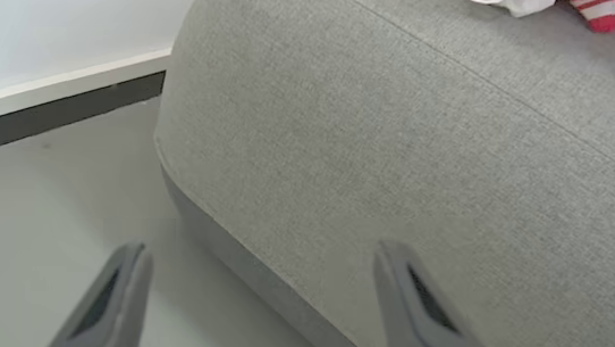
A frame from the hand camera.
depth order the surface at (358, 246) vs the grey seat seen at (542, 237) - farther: surface at (358, 246)
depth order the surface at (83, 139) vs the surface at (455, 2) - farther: surface at (83, 139)
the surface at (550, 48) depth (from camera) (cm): 37.2
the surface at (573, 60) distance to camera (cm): 36.8
